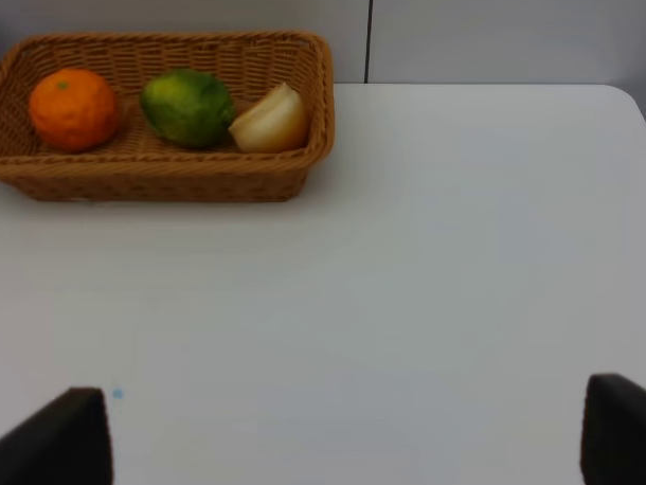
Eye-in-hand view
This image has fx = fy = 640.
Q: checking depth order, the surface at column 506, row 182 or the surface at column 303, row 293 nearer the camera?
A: The surface at column 303, row 293
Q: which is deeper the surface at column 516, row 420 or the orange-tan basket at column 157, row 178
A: The orange-tan basket at column 157, row 178
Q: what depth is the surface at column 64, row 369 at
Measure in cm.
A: 43 centimeters
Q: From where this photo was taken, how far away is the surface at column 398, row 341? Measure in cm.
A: 45 centimeters
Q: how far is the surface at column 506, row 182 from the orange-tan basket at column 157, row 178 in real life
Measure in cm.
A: 30 centimeters
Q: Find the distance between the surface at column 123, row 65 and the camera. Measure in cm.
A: 62 centimeters
